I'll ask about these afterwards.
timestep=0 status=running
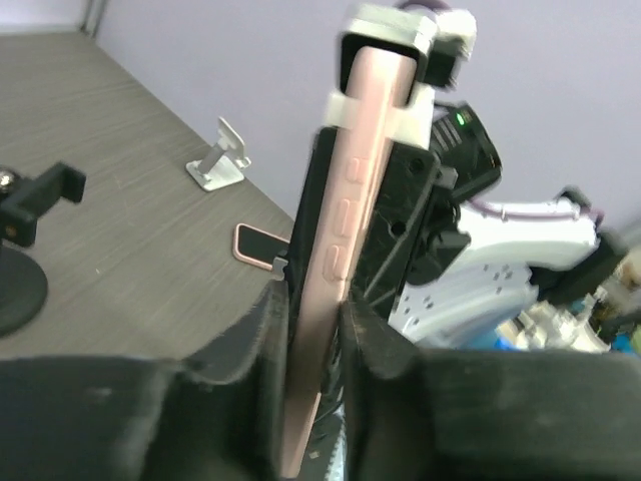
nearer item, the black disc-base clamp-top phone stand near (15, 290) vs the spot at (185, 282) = The black disc-base clamp-top phone stand near (15, 290)
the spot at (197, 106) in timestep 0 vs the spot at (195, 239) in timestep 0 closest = The spot at (195, 239) in timestep 0
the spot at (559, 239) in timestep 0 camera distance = 15.4 inches
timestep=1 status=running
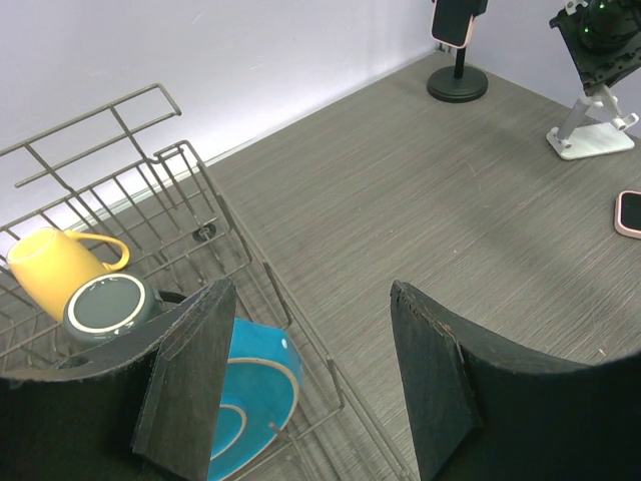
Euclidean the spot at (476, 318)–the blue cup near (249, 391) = 11.4 inches
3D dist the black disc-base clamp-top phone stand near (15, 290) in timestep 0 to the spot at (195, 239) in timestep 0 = 9.8 inches
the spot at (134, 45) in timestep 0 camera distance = 31.3 inches
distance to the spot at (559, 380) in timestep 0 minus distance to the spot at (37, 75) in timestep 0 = -23.2 inches
